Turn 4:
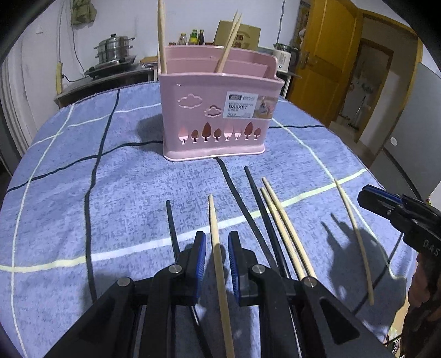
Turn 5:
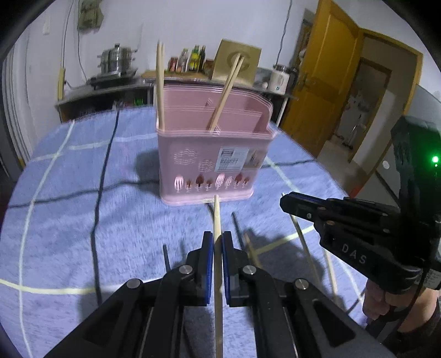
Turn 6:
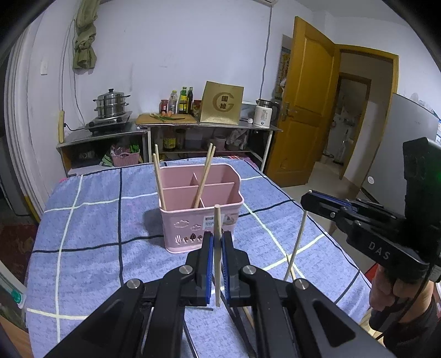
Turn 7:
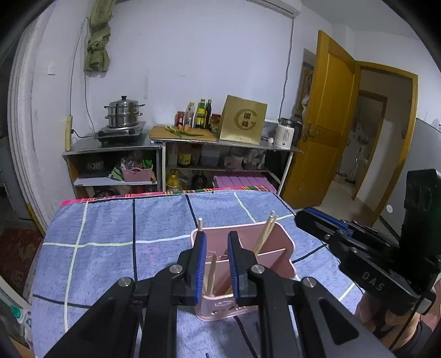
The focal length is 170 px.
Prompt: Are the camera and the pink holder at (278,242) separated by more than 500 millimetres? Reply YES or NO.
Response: NO.

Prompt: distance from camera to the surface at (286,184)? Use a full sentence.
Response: The camera is separated from the surface at (286,184) by 1558 millimetres.

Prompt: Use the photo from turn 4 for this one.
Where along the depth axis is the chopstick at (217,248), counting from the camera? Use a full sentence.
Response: Relative to the camera, the chopstick at (217,248) sits at a depth of 142 millimetres.

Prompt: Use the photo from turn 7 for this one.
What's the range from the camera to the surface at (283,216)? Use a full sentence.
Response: The depth at the surface at (283,216) is 515 millimetres.

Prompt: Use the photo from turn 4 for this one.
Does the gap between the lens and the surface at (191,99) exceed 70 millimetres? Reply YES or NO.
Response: YES.

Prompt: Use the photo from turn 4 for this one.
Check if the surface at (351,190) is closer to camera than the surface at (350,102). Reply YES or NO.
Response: YES.

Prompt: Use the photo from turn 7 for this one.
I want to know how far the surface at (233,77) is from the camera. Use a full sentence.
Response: The distance between the lens and the surface at (233,77) is 1246 millimetres.

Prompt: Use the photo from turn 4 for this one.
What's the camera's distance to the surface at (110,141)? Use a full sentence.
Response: The depth of the surface at (110,141) is 218 millimetres.

